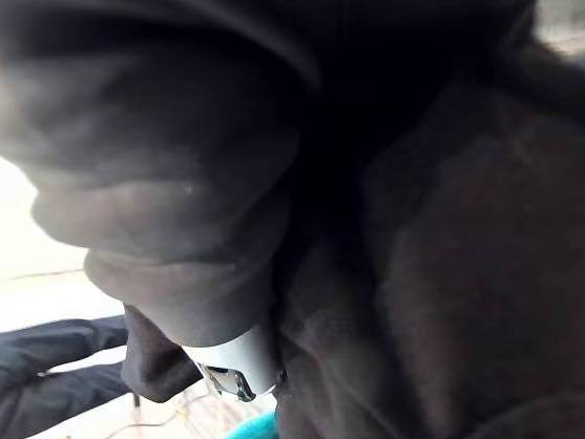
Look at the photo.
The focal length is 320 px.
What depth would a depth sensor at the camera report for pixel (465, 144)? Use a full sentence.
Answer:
The camera depth at pixel (465, 144) is 8.6 cm.
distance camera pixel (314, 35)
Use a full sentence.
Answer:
Measured from the camera, pixel (314, 35) is 7.0 cm away.
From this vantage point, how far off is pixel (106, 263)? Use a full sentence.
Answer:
The distance between the lens and pixel (106, 263) is 7.1 cm.
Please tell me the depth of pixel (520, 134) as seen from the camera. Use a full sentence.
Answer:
Pixel (520, 134) has a depth from the camera of 8.1 cm.
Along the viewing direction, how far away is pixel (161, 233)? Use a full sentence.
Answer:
The estimated depth of pixel (161, 233) from the camera is 6.1 cm.
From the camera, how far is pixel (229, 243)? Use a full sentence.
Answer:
In this image, the depth of pixel (229, 243) is roughly 6.3 cm.
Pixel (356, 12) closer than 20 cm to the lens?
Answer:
Yes.
